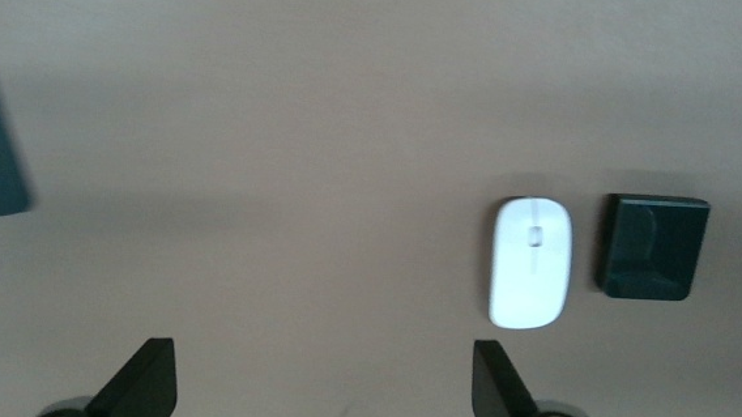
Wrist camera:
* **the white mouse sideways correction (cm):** right by 14.2
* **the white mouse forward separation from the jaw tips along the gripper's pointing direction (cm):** 21.4
